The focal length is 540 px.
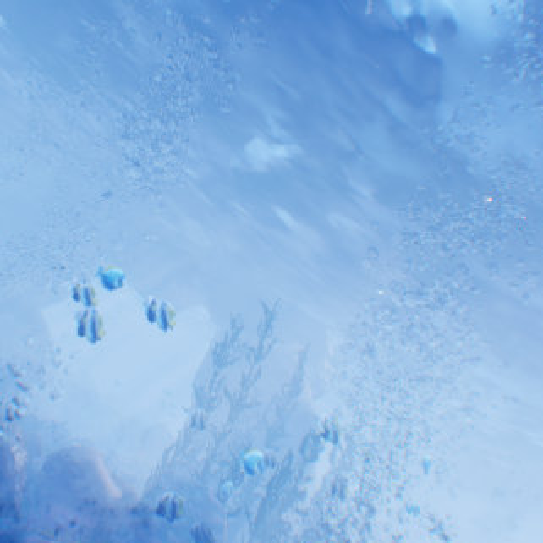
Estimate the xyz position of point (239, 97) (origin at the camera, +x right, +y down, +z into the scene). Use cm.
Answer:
(-107, -549, 1646)

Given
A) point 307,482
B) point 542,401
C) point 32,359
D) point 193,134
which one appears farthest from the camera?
point 307,482

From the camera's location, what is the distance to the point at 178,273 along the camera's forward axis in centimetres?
3180

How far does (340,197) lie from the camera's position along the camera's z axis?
1926 centimetres

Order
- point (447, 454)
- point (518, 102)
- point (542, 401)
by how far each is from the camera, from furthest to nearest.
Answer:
point (447, 454)
point (542, 401)
point (518, 102)

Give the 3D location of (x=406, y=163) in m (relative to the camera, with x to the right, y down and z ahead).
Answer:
(3.72, -3.18, 15.96)

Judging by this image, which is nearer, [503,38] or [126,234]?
[503,38]

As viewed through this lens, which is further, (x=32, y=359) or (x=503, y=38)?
(x=32, y=359)

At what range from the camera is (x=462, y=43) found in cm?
1150

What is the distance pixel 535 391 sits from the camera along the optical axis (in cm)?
2725

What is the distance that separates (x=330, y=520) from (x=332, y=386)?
3505 centimetres

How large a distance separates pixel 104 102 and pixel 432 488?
64.4m

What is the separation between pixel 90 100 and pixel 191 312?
1186 inches

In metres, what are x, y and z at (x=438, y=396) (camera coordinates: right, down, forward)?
(9.61, 7.22, 35.36)

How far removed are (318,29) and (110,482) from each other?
1213cm

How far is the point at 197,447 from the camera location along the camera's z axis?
21.7 m

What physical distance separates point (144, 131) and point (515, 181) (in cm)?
1359

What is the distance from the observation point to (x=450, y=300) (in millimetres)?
22702

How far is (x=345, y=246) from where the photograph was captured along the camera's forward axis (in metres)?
22.6

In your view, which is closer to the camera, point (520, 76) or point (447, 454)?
point (520, 76)

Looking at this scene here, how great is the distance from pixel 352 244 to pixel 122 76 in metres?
11.0

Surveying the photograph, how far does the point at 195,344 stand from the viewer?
64.9m

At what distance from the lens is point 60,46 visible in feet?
60.0
